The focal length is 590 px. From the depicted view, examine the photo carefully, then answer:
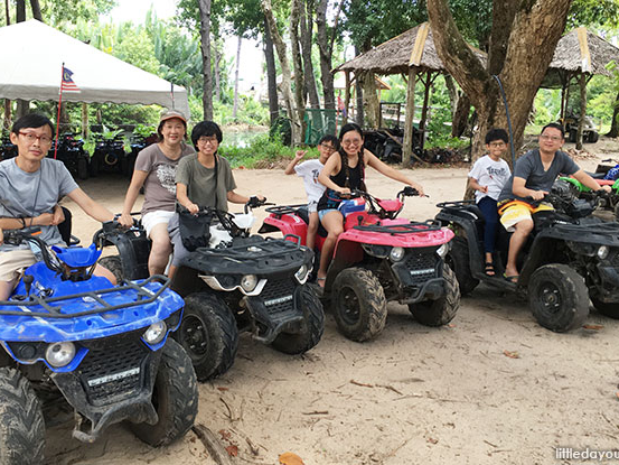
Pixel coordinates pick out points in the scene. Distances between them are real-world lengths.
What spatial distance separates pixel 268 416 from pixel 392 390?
964 mm

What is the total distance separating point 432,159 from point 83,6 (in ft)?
53.1

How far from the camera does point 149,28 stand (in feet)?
147

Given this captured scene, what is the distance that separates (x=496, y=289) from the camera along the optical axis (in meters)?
6.92

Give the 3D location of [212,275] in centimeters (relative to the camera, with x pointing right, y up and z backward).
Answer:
(-69, -30, -412)

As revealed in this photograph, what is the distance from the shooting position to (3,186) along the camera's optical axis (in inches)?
137

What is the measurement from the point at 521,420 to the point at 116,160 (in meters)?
14.0

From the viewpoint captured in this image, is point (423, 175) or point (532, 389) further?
point (423, 175)

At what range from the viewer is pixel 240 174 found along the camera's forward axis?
16459mm

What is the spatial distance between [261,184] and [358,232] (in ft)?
31.5

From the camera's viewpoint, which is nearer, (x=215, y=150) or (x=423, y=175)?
(x=215, y=150)

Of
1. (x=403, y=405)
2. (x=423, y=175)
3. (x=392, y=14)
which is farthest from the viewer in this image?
(x=392, y=14)

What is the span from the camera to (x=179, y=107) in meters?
13.7

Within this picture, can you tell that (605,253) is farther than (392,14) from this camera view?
No

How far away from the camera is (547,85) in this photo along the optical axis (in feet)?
85.5

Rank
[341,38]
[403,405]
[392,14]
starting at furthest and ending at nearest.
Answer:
[341,38] > [392,14] > [403,405]

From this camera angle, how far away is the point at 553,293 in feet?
18.0

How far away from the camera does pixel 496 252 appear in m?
6.28

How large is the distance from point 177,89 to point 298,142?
7.18 m

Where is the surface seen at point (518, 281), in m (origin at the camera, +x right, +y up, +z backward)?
(2.05, -0.48, -5.84)

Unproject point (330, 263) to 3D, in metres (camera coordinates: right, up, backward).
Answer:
(0.20, -0.30, -5.57)

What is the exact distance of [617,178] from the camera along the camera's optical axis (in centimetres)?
1066

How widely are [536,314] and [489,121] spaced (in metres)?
3.69
